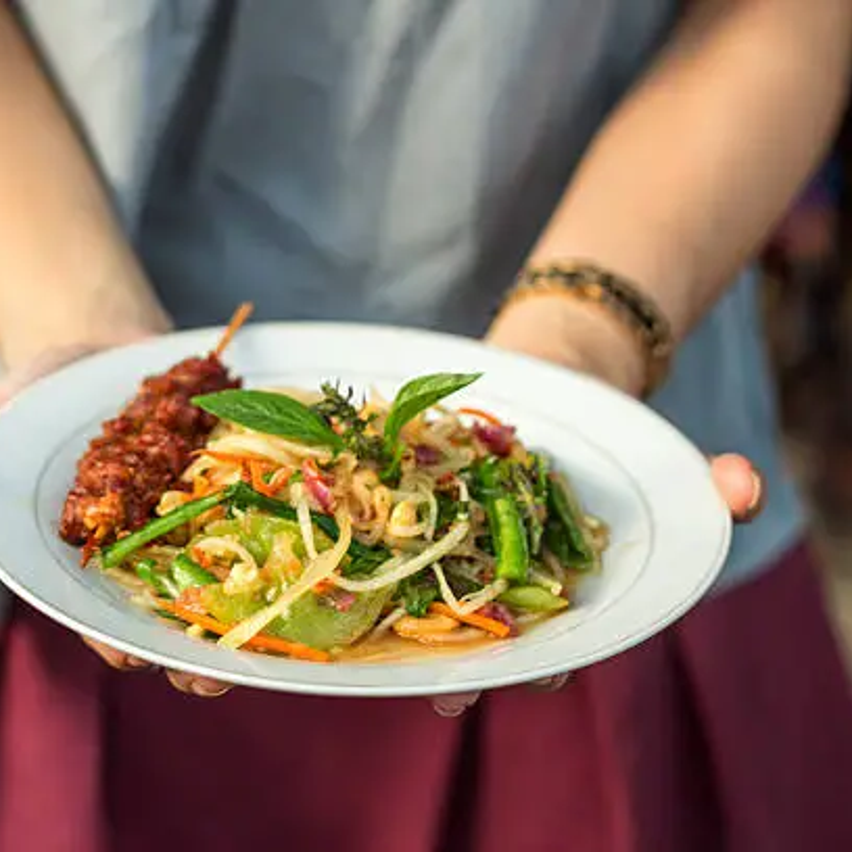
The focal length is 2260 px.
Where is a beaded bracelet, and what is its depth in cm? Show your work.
Location: (608, 299)
Opposite edges: (529, 268), (673, 347)
Size in pixels = √((673 - 529)² + (347 - 268)²) = 164 px
True size ≈ 6.2 cm
Distance from the camera = focal length · true size / size in pixels = 2260 · 6.2 / 164 = 85.4 cm
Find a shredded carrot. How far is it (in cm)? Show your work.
Location: (253, 642)
Opposite edges: (155, 604), (328, 660)
Size in pixels = √((328 - 155)² + (660 - 604)²) = 182 px
True size ≈ 5.8 cm
Distance from the camera = focal length · true size / size in pixels = 2260 · 5.8 / 182 = 72.0 cm
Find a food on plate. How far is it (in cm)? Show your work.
Location: (326, 518)
Opposite edges: (72, 489), (602, 548)
Size in pixels = √((602 - 72)² + (548 - 489)²) = 533 px
True size ≈ 18.4 cm
Distance from the camera = focal length · true size / size in pixels = 2260 · 18.4 / 533 = 78.0 cm
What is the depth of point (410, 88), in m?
0.900
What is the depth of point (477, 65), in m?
0.886
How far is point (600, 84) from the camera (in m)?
0.938
